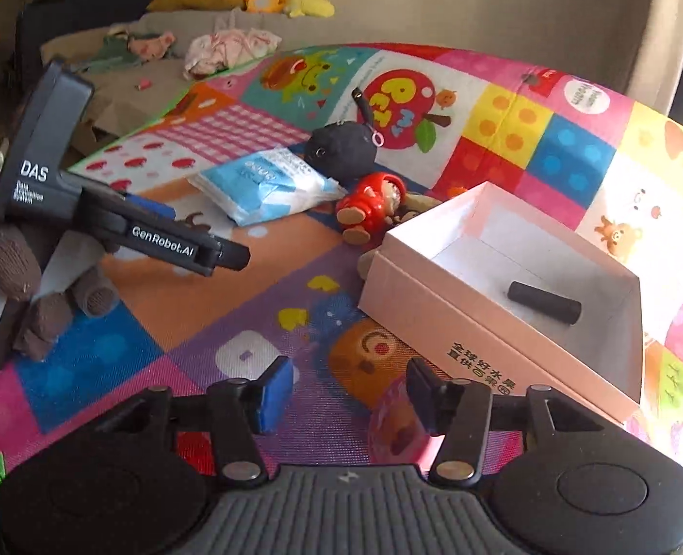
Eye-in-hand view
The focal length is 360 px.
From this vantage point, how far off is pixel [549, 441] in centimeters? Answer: 6.0cm
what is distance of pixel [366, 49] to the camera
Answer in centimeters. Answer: 53.3cm
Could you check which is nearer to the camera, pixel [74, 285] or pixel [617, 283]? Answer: pixel [74, 285]
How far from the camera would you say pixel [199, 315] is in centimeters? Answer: 23.5cm
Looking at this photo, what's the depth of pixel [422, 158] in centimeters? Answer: 48.7cm
